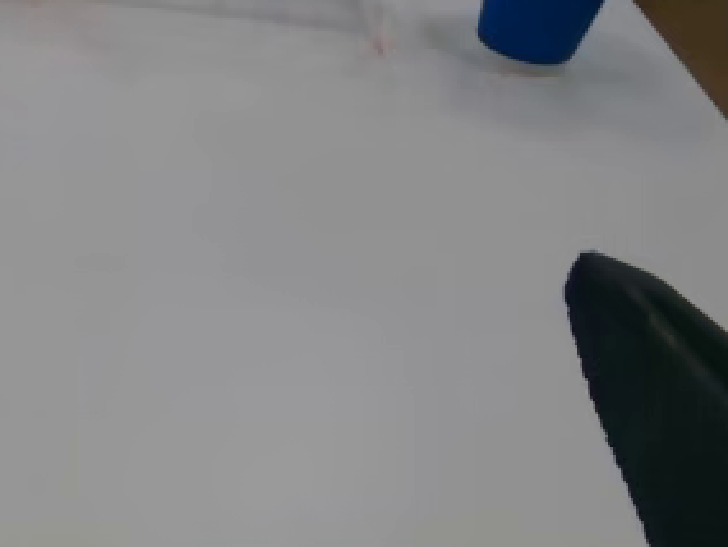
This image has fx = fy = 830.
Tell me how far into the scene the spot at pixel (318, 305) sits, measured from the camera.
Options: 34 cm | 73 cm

34 cm

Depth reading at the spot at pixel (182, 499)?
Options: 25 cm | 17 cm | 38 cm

25 cm

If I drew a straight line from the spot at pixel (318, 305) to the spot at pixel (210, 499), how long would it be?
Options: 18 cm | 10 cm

10 cm

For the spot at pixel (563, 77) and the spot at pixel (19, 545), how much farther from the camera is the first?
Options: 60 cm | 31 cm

31 cm

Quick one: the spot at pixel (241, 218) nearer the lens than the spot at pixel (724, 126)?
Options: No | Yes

Yes

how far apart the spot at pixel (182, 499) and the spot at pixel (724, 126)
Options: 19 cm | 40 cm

40 cm

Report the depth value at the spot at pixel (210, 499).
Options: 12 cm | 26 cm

26 cm

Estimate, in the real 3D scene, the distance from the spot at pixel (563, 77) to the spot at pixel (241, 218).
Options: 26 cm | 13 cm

26 cm

